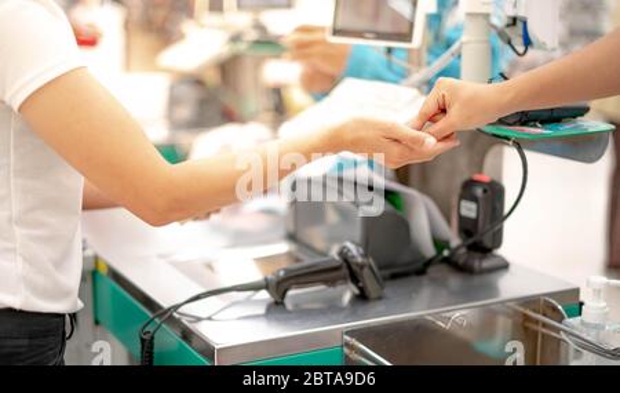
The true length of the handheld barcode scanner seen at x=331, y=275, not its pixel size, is 16 cm.
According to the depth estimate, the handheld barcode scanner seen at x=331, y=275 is 194 cm from the camera.
